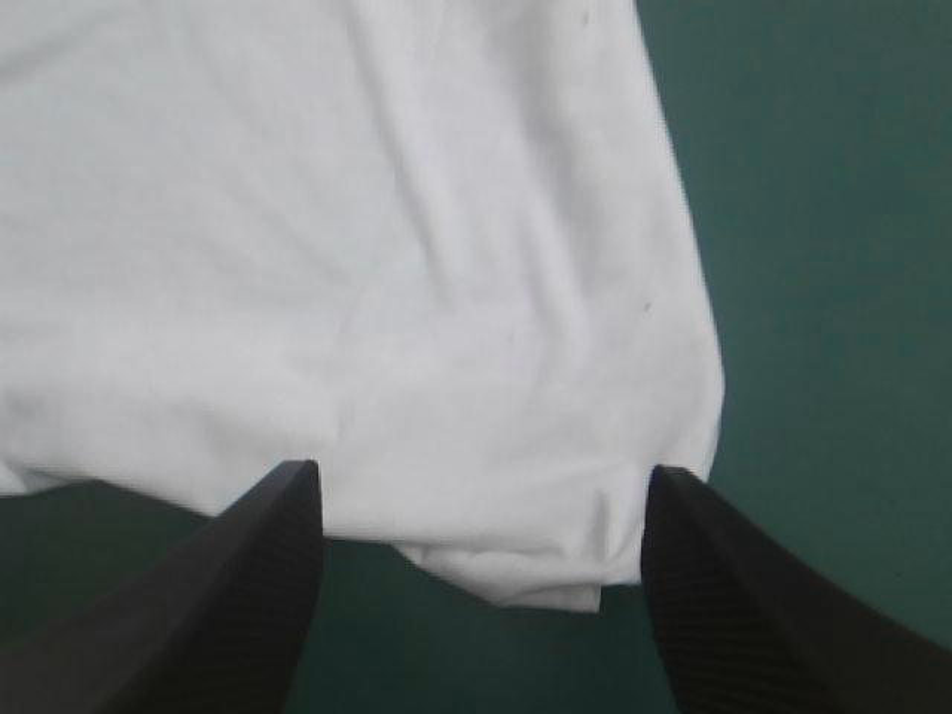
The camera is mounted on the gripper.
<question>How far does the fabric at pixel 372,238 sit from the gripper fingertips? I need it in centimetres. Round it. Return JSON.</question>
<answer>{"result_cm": 19}</answer>
